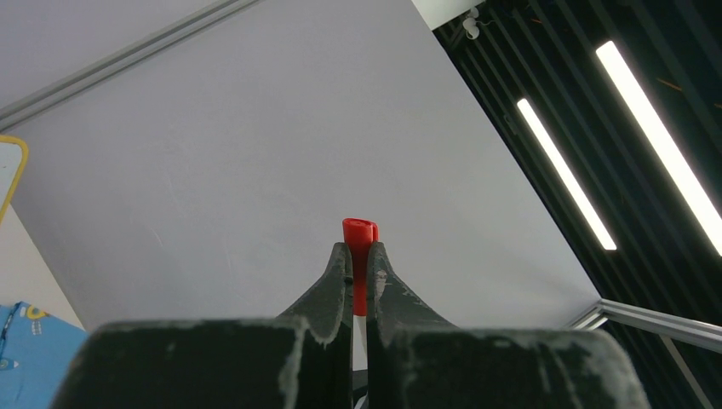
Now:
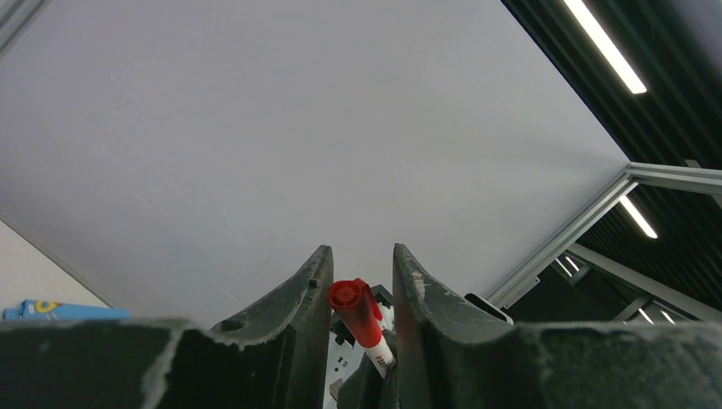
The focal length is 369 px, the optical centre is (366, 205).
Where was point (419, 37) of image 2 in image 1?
[435, 155]
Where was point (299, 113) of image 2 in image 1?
[321, 193]
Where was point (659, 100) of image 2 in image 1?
[627, 259]
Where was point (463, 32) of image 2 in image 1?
[471, 160]
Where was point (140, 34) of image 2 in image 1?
[208, 100]
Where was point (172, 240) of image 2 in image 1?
[170, 280]
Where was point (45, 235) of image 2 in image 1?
[51, 248]
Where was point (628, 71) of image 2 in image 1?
[604, 233]
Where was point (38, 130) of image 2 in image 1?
[89, 155]
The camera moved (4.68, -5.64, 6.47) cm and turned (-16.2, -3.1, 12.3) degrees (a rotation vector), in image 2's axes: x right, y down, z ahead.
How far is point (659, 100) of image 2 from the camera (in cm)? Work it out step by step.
Same point in image 1: (627, 259)
Lens distortion: small
Corrected for the turn = (627, 259) rotated by (16.2, 3.1, -12.3) degrees = (658, 92)
Parallax in y = 92 - 100 = -8 px, too small to triangulate
Estimated depth ≈ 220.1 cm
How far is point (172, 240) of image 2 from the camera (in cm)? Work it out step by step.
Same point in image 1: (170, 280)
Lens distortion: small
Corrected for the turn = (170, 280) rotated by (16.2, 3.1, -12.3) degrees = (209, 210)
Parallax in x = 209 - 172 = 37 px
Pixels from centre = 209 - 366 = -157 px
Depth = (focal length · move right - pixels from centre · move ahead) / parallax = (369 · 4.68 - (-157) · 6.47) / 37 = (1726.92 - (-1015.79)) / 37 = 2742.71 / 37 = 74.1 cm
